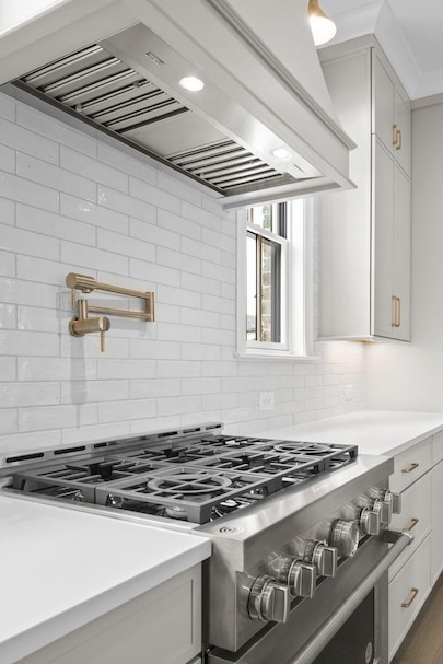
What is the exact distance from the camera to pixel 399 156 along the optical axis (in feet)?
10.7

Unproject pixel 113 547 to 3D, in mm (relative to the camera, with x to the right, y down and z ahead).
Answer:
(-166, 332, 805)

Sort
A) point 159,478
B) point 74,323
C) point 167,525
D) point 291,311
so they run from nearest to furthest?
point 167,525, point 159,478, point 74,323, point 291,311

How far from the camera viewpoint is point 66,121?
1.50 m

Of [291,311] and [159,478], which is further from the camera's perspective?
[291,311]

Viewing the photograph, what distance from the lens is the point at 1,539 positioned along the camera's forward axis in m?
0.86

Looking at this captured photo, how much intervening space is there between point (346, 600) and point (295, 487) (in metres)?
0.33

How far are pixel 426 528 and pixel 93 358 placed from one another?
1704mm

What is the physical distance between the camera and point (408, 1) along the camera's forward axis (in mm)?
2790

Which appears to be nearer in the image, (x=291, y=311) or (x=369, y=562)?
(x=369, y=562)

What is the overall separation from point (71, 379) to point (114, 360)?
16 cm

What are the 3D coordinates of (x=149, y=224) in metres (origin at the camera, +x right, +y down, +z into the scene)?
(-0.22, -0.32, 1.76)

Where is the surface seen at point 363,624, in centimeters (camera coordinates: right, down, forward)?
(39, 80, 136)

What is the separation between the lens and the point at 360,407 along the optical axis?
3.41 m

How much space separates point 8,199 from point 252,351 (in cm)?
123

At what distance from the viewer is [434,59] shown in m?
3.29

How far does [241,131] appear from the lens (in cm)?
148

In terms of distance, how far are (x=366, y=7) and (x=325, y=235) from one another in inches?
42.7

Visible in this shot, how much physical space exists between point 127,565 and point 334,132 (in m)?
1.46

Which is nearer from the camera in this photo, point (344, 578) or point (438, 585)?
point (344, 578)

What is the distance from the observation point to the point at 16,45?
3.73 feet

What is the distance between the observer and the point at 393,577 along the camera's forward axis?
179 centimetres

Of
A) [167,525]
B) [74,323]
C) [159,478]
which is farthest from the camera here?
[74,323]
